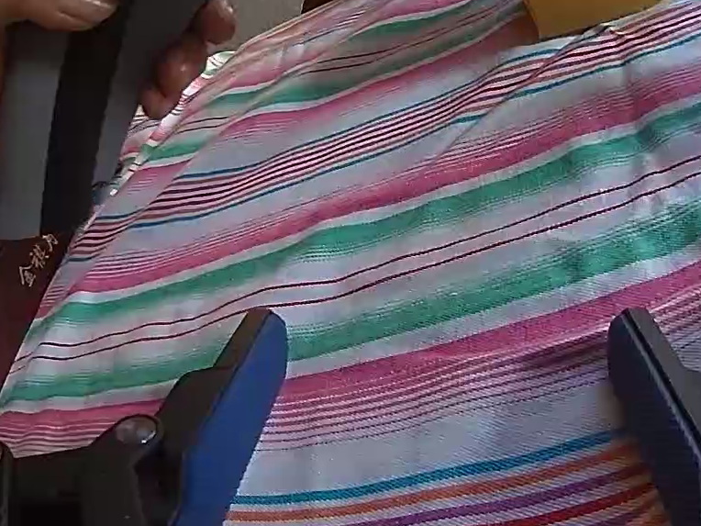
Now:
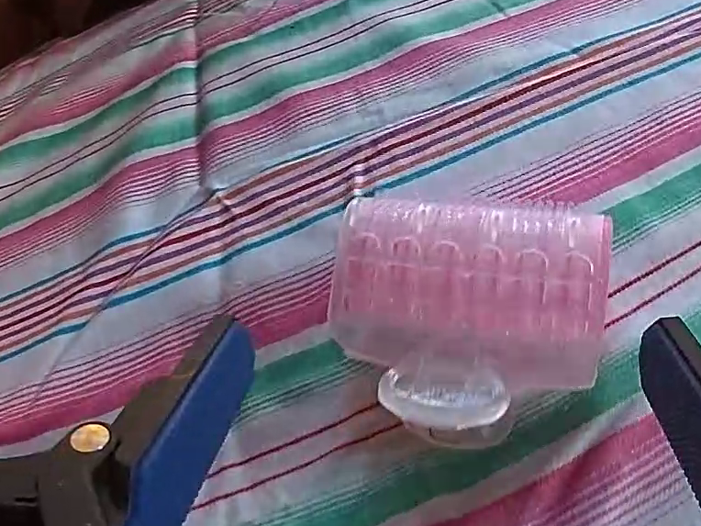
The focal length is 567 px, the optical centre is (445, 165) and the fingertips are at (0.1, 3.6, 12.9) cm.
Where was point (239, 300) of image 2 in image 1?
[642, 81]
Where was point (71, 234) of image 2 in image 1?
[456, 68]
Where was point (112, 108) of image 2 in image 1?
out of view
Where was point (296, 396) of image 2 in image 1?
out of view
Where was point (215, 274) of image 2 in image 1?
[617, 71]
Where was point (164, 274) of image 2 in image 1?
[567, 75]
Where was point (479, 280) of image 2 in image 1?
out of view
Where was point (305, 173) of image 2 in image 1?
[683, 12]
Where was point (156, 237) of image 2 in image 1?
[553, 55]
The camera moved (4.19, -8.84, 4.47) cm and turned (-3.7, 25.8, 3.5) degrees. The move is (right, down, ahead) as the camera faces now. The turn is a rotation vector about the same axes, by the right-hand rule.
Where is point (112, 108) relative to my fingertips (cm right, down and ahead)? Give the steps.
In image 1: out of view, so can't triangulate
Estimated depth: about 25.4 cm
Right of the camera: about -17.1 cm
Down from the camera: about -2.9 cm
Offset = (right, down, depth) - fingertips = (-17.1, -2.9, 25.4) - (0.1, 3.6, 12.9) = (-17.2, -6.5, 12.5) cm
Between the fingers? no
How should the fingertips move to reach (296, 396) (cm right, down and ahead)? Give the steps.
In image 1: out of view, so can't triangulate
Estimated depth: about 13.9 cm
Right of the camera: about -4.0 cm
Down from the camera: about 6.2 cm
Offset = (right, down, depth) - fingertips = (-4.0, 6.2, 13.9) - (0.1, 3.6, 12.9) = (-4.1, 2.6, 1.0) cm
Between the fingers? no
